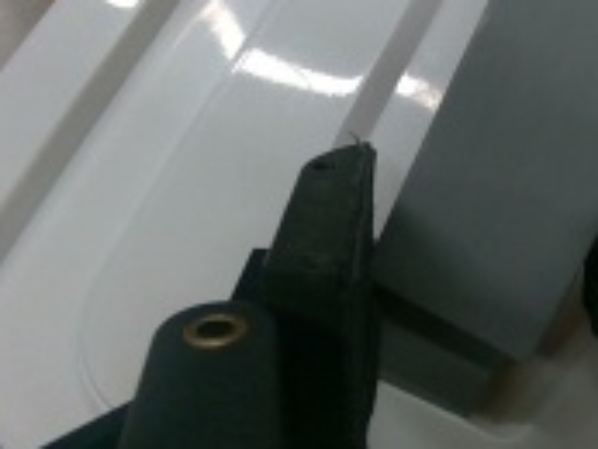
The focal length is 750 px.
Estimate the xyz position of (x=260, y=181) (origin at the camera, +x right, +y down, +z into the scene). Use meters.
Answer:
(-0.008, -0.010, 0.178)

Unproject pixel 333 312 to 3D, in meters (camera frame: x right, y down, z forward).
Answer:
(0.004, 0.009, 0.078)

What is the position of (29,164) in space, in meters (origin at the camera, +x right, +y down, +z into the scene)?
(-0.060, -0.014, 0.180)

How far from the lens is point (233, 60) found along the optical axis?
0.189 meters

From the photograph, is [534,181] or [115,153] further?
[115,153]

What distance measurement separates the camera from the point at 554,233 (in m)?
0.091

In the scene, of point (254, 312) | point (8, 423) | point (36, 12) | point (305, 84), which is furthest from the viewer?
point (36, 12)

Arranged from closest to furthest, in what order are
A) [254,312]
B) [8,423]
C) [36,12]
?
1. [254,312]
2. [8,423]
3. [36,12]

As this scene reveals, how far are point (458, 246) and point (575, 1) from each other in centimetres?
3.5

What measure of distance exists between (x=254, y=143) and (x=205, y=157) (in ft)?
0.038

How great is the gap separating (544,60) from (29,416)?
4.89 inches

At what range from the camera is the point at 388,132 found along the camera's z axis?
177mm

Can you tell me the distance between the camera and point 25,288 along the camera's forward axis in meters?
0.177

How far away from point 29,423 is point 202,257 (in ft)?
0.151

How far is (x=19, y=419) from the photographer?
160mm

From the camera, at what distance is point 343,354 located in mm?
79

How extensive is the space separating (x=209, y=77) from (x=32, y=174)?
0.150 ft

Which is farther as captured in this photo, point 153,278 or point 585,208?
point 153,278

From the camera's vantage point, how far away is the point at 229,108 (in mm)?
185

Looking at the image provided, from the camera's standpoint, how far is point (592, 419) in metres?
0.145

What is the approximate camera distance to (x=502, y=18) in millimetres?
87

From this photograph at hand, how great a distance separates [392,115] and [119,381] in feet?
0.273

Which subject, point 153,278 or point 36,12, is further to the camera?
point 36,12
